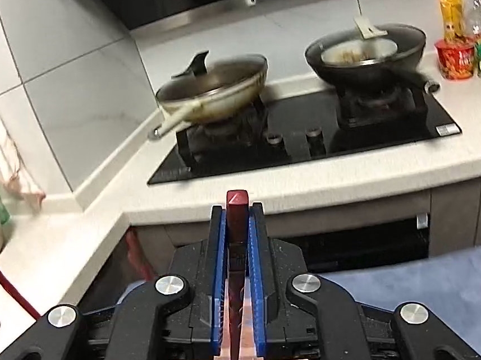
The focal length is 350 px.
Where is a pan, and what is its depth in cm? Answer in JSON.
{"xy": [202, 95], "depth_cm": 84.9}
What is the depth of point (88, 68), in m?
0.960
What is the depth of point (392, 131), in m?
0.745
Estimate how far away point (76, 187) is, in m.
0.830
